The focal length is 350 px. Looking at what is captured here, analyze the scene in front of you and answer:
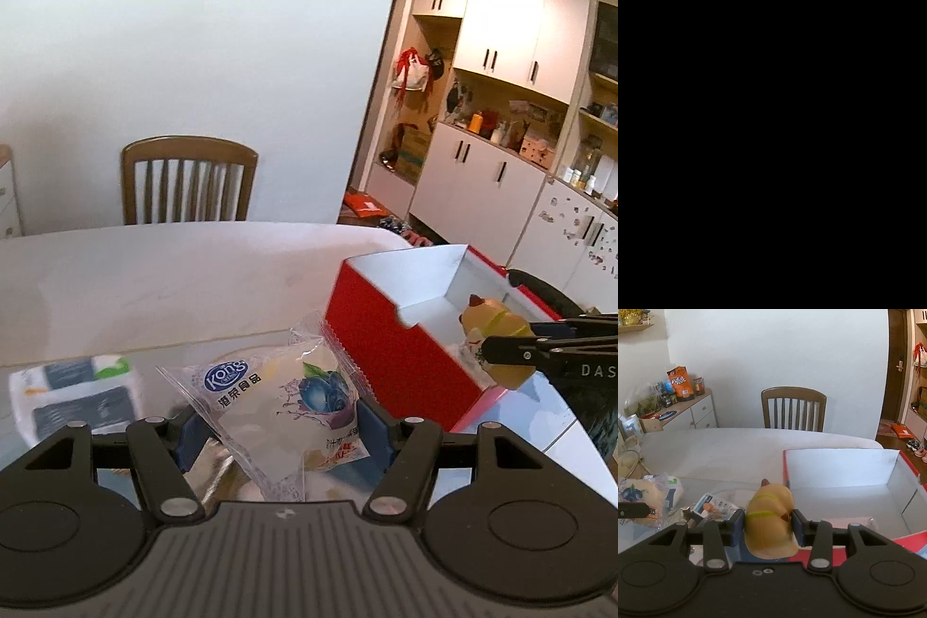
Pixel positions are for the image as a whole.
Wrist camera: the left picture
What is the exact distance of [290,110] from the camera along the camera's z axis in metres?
1.151

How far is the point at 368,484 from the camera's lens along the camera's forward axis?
0.301 meters

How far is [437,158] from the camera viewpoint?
2390 mm

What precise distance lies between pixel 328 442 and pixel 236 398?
0.124 feet

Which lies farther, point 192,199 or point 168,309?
point 192,199

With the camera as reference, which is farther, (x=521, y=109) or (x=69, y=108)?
(x=521, y=109)

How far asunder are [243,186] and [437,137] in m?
1.909

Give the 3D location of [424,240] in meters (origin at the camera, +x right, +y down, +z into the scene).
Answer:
(0.885, -0.516, 2.585)

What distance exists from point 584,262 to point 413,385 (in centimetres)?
188.9

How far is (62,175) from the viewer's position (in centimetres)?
92.8

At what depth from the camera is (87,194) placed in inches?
39.84

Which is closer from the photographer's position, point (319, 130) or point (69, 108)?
point (69, 108)

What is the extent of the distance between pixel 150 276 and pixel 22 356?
0.215 m

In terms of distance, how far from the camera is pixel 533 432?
0.393 meters

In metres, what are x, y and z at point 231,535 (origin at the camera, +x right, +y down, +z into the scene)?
(-0.013, 0.038, 0.050)

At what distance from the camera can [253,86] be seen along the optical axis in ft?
3.400

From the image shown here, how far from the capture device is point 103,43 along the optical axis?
720 mm
